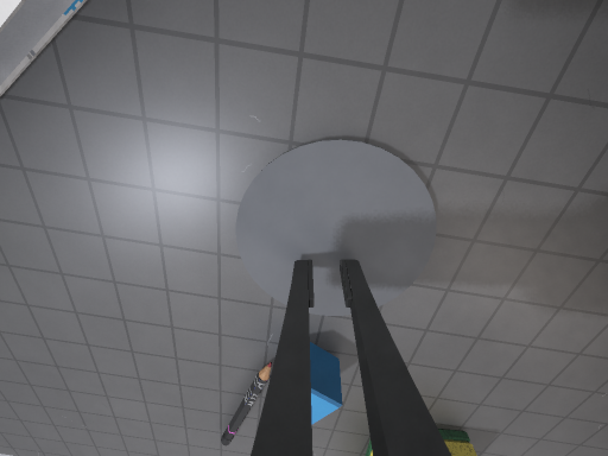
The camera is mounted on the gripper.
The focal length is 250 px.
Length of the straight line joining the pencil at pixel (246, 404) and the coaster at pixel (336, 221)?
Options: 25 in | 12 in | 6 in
6 in
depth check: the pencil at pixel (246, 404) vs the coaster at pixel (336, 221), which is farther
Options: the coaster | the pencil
the pencil
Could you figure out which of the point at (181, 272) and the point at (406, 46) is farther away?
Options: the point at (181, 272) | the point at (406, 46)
the point at (181, 272)
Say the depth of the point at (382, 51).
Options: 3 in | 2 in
3 in
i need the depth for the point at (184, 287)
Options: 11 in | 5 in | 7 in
5 in
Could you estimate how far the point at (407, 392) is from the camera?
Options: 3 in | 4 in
3 in
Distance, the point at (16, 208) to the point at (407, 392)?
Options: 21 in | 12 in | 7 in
7 in
